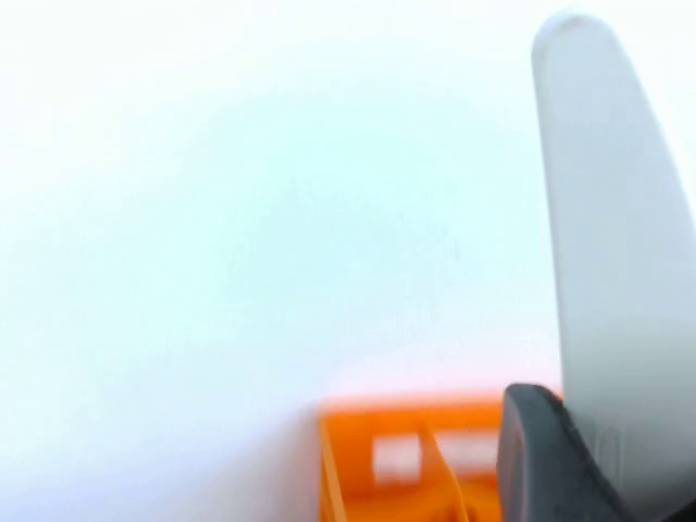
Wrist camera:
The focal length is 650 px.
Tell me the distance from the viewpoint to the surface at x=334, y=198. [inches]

Approximately 17.9in

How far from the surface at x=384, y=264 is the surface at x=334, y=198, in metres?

Approximately 0.060m

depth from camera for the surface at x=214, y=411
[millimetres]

Approximately 477mm

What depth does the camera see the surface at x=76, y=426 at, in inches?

Approximately 18.4in

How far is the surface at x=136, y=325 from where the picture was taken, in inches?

Approximately 18.0in

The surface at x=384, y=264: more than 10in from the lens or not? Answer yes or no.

Yes

